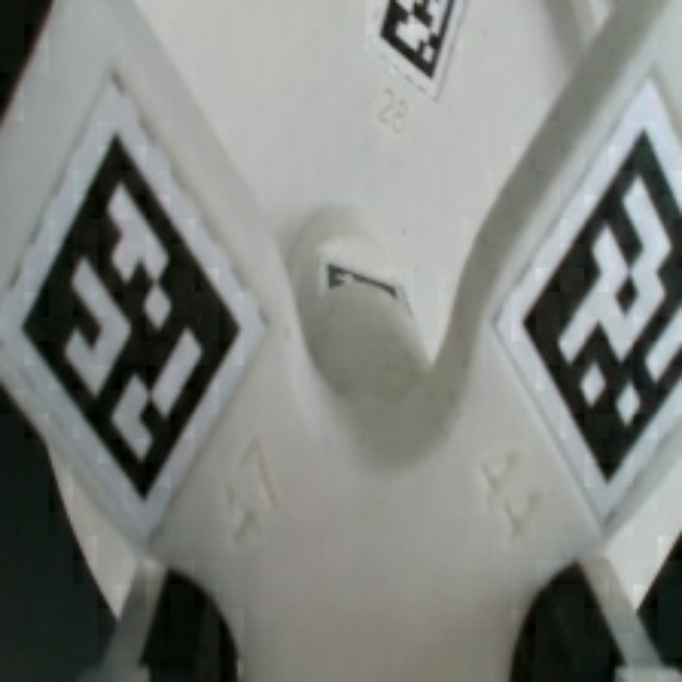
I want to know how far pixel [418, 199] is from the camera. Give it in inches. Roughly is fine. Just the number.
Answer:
7
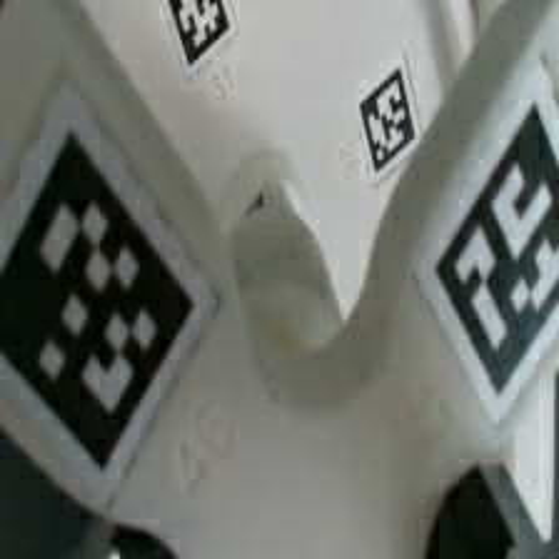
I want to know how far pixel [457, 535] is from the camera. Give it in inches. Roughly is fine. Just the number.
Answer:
3
